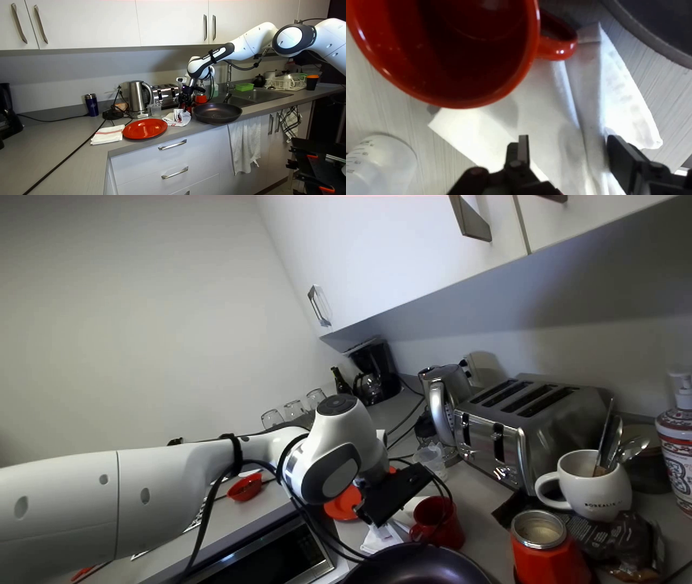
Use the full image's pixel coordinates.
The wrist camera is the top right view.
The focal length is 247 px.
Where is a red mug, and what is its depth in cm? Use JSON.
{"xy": [447, 61], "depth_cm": 16.6}
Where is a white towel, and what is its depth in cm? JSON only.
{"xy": [548, 111], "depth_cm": 19.1}
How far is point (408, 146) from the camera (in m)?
0.286
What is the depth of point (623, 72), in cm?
17.6
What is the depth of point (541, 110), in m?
0.194
